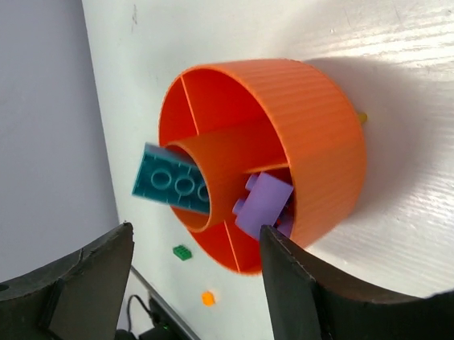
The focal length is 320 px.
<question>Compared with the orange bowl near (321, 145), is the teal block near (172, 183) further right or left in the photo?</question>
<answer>Left.</answer>
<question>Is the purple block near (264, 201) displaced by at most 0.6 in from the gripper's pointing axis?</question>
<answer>No.</answer>
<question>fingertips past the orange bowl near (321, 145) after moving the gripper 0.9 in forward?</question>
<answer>No.</answer>
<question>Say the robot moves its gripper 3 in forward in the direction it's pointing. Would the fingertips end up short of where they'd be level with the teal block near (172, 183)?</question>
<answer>No.</answer>
